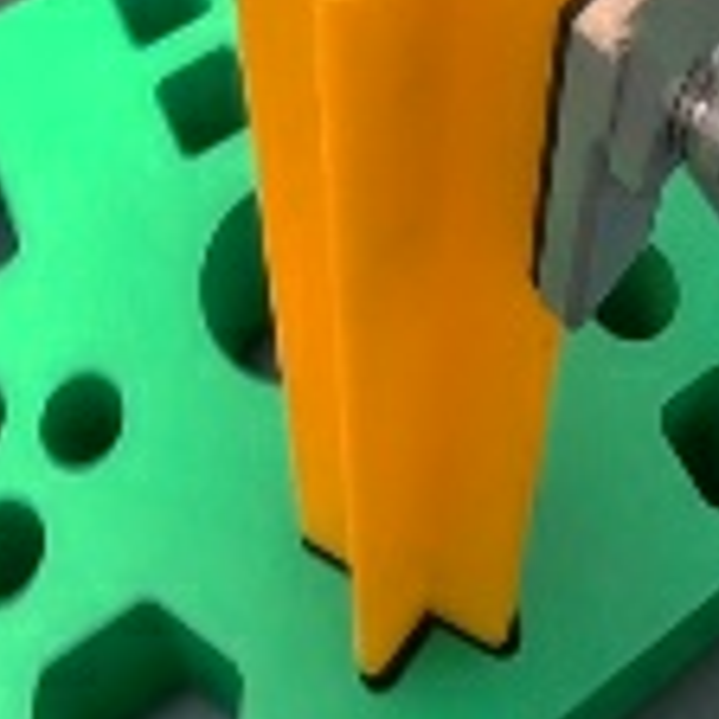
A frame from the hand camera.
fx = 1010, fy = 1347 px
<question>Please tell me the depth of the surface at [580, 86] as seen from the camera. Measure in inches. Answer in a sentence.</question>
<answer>Its depth is about 4.4 inches.</answer>
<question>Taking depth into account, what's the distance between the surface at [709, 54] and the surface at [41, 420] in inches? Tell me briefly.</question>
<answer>Estimated: 7.9 inches.</answer>
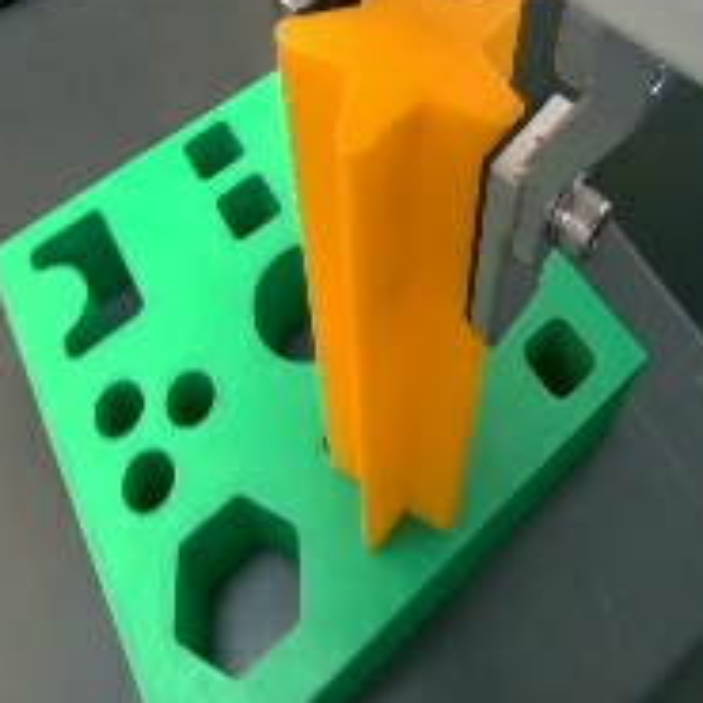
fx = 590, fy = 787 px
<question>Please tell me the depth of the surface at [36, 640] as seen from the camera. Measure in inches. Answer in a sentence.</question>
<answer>Its depth is about 10.9 inches.</answer>
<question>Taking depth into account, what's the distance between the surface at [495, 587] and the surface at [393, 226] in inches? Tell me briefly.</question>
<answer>Estimated: 7.4 inches.</answer>
